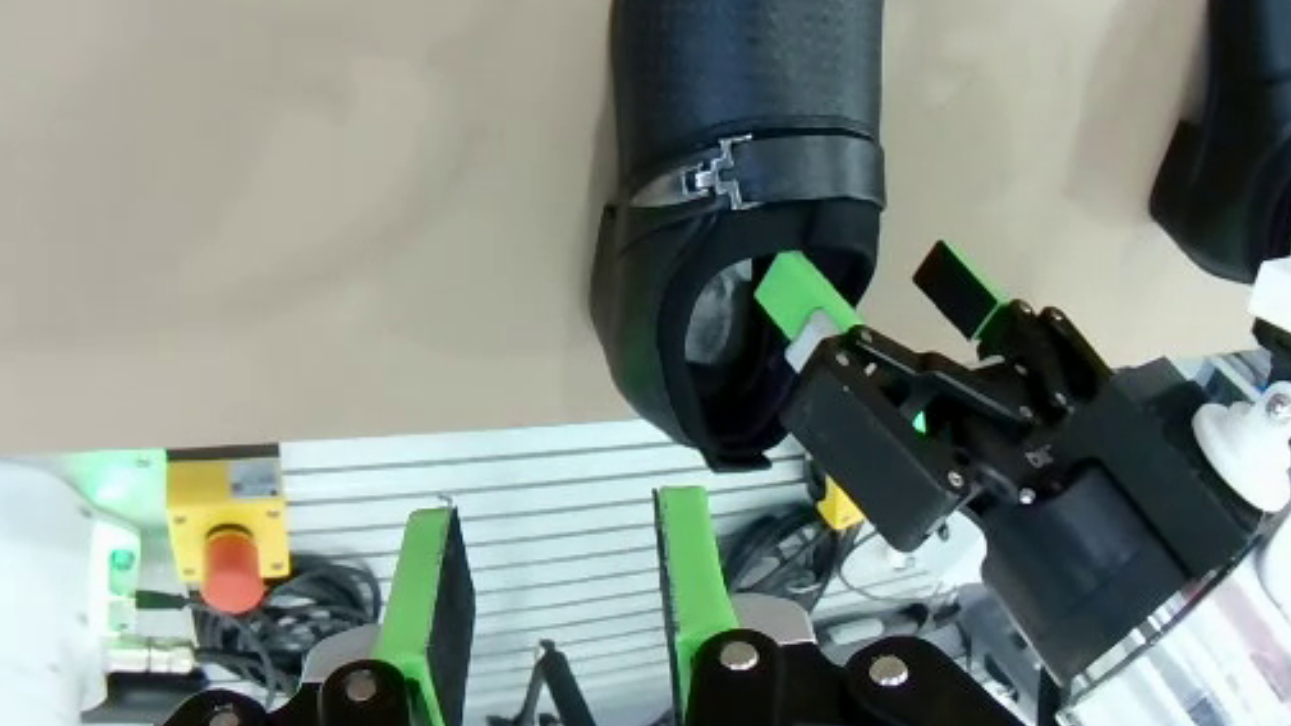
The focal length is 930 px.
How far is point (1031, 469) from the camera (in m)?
0.243
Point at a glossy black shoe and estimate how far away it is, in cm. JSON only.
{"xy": [750, 80], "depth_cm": 29.7}
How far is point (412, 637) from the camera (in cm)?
11.0
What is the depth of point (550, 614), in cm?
77.7
